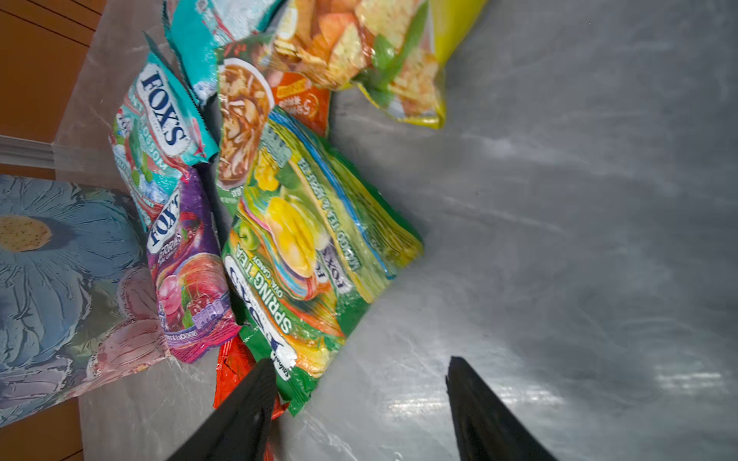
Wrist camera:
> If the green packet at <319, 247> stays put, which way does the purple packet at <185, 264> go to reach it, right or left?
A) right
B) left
A)
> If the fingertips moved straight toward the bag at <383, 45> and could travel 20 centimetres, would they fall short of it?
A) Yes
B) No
B)
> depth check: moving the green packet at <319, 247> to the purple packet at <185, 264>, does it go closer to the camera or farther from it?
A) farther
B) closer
A)
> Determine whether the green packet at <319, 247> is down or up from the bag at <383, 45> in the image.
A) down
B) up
A)
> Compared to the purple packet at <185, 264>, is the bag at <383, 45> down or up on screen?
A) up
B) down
A)
